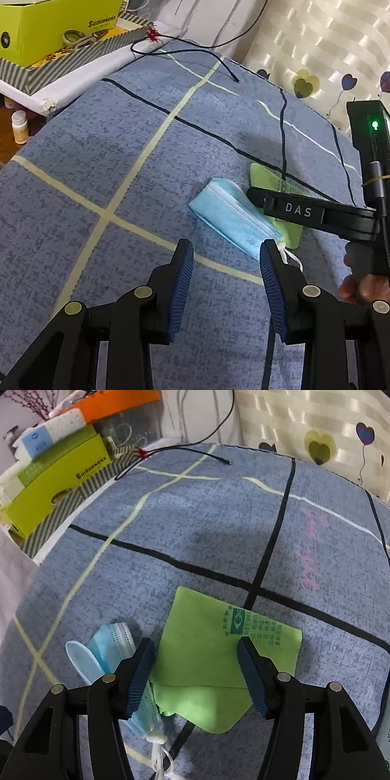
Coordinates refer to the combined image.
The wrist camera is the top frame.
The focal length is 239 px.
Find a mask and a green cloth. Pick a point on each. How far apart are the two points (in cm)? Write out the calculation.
Mask: at (229, 212), depth ≈ 20.3 cm
Green cloth: at (263, 175), depth ≈ 27.6 cm
Offset in the image plane ≈ 5.3 cm
Depth offset = 27.6 − 20.3 = 7.3 cm
Straight-line distance = √(offset in the image plane² + depth offset²) = √(5.3² + 7.3²) = 9.0 cm
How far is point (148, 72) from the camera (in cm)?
31.4
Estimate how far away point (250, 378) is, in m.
0.141
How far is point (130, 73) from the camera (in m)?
0.292
